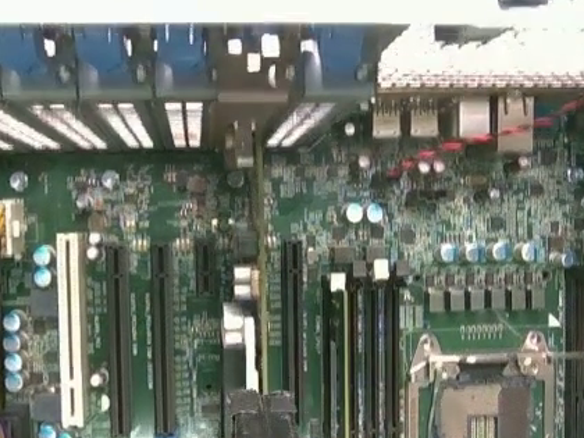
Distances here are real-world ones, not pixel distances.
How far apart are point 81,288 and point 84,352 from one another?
29 millimetres

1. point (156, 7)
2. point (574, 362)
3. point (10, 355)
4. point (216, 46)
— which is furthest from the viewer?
point (574, 362)

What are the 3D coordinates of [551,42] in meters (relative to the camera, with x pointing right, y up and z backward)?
(0.081, 0.055, -0.181)

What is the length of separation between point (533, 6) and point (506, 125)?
5.33 inches

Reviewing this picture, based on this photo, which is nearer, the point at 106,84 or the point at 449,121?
the point at 106,84

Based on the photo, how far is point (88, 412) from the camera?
24.2cm

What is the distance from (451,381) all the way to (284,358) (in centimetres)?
8.4

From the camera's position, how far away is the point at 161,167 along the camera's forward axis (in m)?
0.253

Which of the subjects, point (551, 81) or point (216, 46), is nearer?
point (216, 46)

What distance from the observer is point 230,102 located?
0.154m

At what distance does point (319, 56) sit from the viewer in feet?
0.497

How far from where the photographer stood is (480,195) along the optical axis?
10.92 inches

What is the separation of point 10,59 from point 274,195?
0.147 metres

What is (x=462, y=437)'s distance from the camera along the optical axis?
27.4cm

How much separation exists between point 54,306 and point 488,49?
0.203 meters

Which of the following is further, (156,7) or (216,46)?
(216,46)

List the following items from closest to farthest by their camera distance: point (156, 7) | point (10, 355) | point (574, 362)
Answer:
1. point (156, 7)
2. point (10, 355)
3. point (574, 362)

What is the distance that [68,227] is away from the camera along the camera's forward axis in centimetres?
24.5

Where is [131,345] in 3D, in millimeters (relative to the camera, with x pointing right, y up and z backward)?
(-75, -59, -248)

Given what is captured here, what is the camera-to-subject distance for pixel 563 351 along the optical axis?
0.284 metres

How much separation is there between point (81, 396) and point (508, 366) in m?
0.206

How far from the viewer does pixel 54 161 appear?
0.802 ft

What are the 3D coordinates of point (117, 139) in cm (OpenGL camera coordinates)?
(-7.1, 3.2, -21.8)
